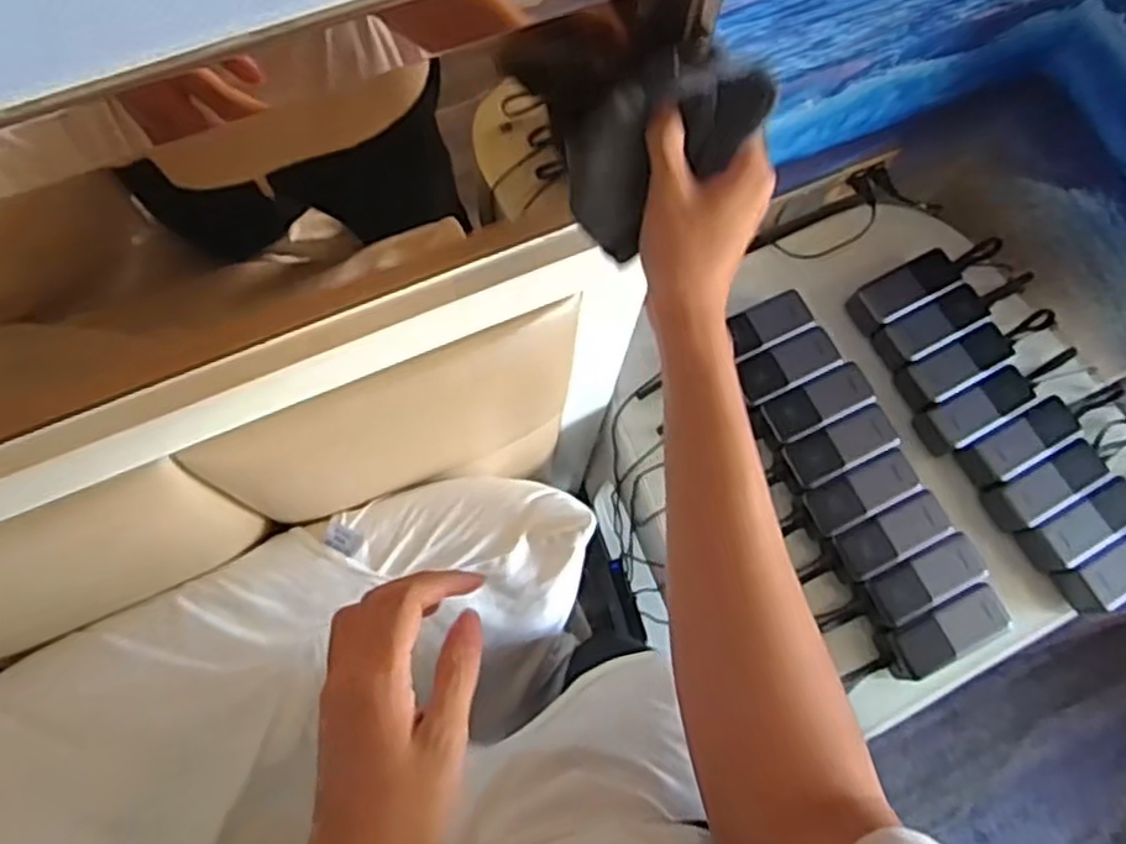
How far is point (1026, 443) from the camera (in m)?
0.96
